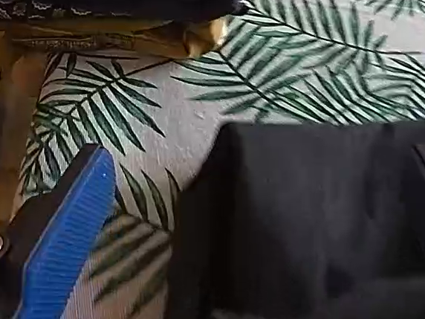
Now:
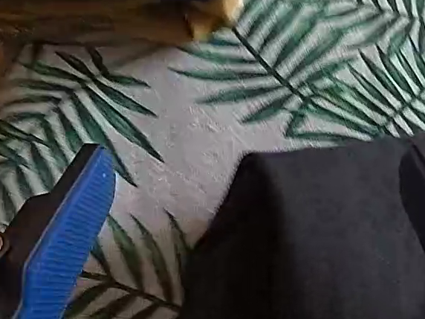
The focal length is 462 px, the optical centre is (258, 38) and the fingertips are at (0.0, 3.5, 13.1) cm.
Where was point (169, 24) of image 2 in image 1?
[172, 44]
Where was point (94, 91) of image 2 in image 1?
[116, 89]
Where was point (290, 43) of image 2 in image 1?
[261, 63]
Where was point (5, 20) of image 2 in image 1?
[50, 34]
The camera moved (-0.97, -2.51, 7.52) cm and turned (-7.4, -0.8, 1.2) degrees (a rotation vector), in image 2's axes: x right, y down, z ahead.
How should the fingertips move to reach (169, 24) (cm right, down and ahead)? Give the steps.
Match in image 1: (172, 44)
Lens distortion: small
Without the rotation = (172, 44) rotated by (7.4, 0.8, -1.2) degrees = (178, -14)
Disparity in y = -14 - 24 = -38 px
Pixels from centre = -14 - 38 = -52 px
Depth = (focal length * move down - pixels from centre * move ahead) / disparity = (462 * (-2.51) - (-52) * 7.52) / (-38) = (-1159.62 - (-391.04)) / (-38) = -768.58 / (-38) = 20.2 cm
Right of the camera = (x - centre x) * depth / focal length = (169 - 258) * 20.2 / 462 = -3.9 cm
Down from the camera = (y - centre y) * depth / focal length = (24 - 38) * 20.2 / 462 = -0.6 cm
From the fingertips = (right, down, depth) - fingertips = (-3.9, -0.6, 20.2) - (0.0, 3.5, 13.1) = (-3.9, -4.1, 7.1) cm
Between the fingers? no
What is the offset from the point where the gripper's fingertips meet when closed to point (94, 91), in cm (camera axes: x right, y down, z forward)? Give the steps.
Match in image 1: (116, 89)
Lens distortion: small
Without the rotation = (116, 89) rotated by (7.4, 0.8, -1.2) degrees = (124, 32)
Disparity in y = 32 - 91 = -59 px
Pixels from centre = 32 - 38 = -6 px
Depth = (focal length * move down - pixels from centre * move ahead) / disparity = (462 * (-2.51) - (-6) * 7.52) / (-59) = (-1159.62 - (-45.12)) / (-59) = -1114.5 / (-59) = 18.9 cm
Right of the camera ≈ -7.0 cm
Down from the camera ≈ 2.3 cm
From the fingertips = (right, down, depth) - fingertips = (-7.0, 2.3, 18.9) - (0.0, 3.5, 13.1) = (-7.0, -1.2, 5.8) cm
Between the fingers? no
